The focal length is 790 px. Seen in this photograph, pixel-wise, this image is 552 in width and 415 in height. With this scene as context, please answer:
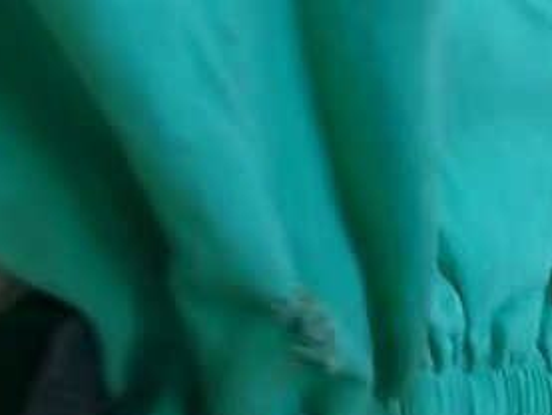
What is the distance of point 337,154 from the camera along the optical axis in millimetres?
90

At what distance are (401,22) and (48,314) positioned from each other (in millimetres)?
50

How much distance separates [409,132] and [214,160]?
0.090ft

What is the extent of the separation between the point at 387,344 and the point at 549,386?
0.142 ft

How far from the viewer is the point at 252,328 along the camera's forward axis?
3.23 inches

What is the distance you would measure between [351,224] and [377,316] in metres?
0.012

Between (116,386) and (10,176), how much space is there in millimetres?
26

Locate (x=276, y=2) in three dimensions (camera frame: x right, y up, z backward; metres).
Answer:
(0.000, 0.022, -0.085)

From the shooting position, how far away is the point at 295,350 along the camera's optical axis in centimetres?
8.5

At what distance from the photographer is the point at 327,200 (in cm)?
9.1

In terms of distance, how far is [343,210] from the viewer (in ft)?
0.303

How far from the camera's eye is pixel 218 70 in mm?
75

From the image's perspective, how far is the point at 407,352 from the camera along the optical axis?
3.88 inches

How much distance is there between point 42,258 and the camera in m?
0.078

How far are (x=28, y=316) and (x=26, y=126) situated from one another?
1.8 cm

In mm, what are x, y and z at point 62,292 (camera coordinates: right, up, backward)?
(-22, -9, -80)

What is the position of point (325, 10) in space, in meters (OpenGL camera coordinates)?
(0.005, 0.021, -0.086)

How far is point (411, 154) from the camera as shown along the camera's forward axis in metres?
0.092
